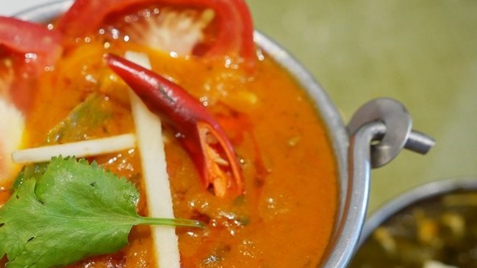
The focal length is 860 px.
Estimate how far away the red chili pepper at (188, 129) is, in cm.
25.6
